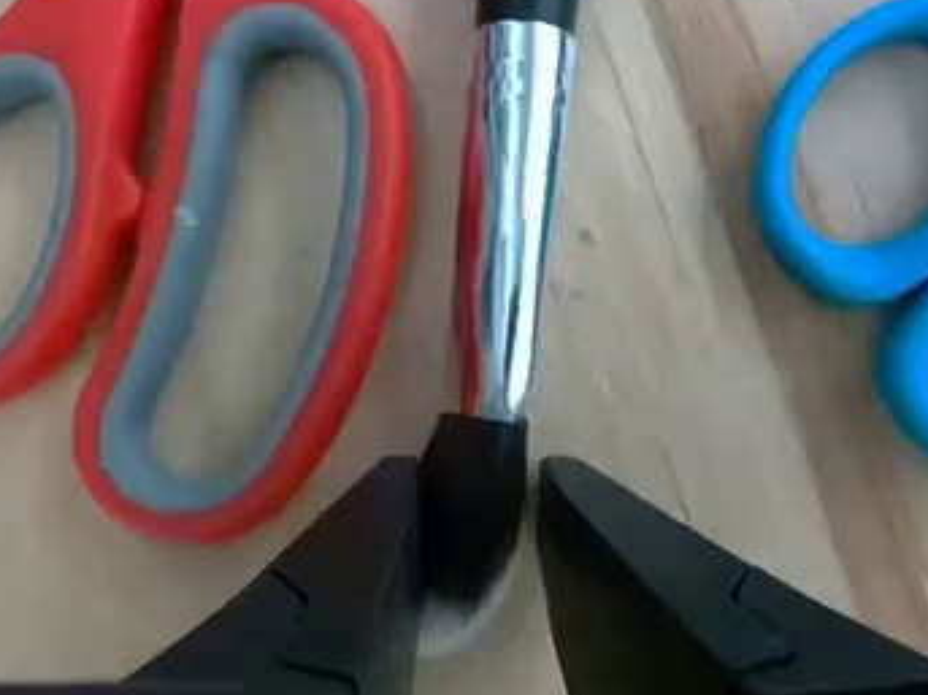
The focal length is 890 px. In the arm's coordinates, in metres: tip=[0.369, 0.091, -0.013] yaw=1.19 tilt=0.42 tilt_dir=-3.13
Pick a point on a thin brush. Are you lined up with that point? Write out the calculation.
Thin brush: pixel (504, 114)
Spot straight below the gripper: (497, 503)
Offset right in the image ≈ 0.002 m
Offset up in the image ≈ 0.046 m
Image right, in the arm's axes = (cos(yaw), sin(yaw)) = (cos(1.19), sin(1.19)) = (0.372, 0.928)
Image up, in the arm's axes = (-sin(yaw), cos(yaw)) = (-0.928, 0.372)
Move = offset right * image right + offset up * image up = 0.002 * (0.372, 0.928) + 0.046 * (-0.928, 0.372) = (-0.042, 0.019) m
New position = tip + move = (0.369, 0.091) + (-0.042, 0.019) = (0.327, 0.110) m
Distance to move = sqrt((-0.042)^2 + 0.019^2) = 0.046 m
Lined up (within 0.02 m)? 0.046 >= 0.02, so no
